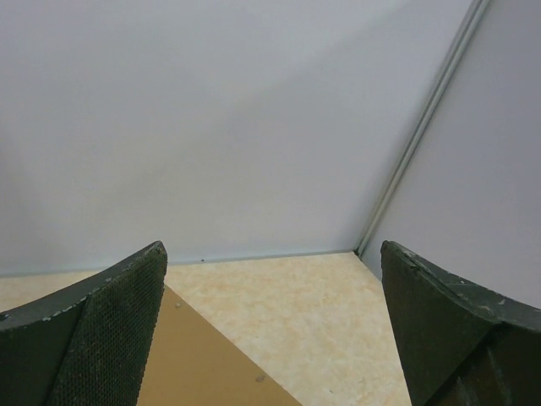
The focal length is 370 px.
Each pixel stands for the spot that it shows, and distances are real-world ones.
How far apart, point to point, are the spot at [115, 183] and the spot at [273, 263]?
47.1 cm
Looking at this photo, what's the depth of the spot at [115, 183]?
74.1 cm
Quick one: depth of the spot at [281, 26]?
72.0 cm
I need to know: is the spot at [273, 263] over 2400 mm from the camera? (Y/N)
N
